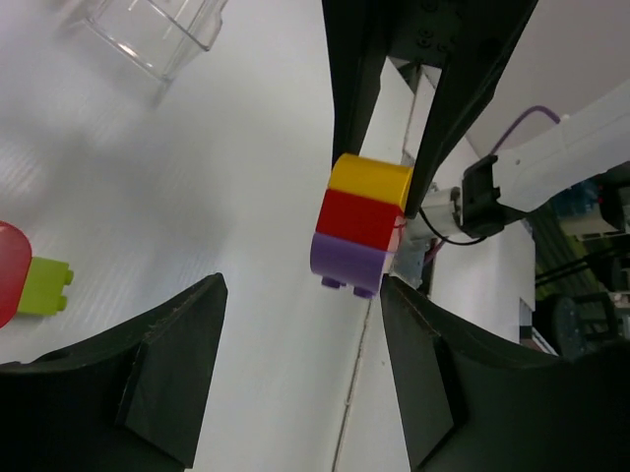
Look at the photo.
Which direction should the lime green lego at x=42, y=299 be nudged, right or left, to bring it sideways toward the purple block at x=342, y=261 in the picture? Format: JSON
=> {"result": "right"}
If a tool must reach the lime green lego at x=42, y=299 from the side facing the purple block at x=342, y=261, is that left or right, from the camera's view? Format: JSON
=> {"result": "right"}
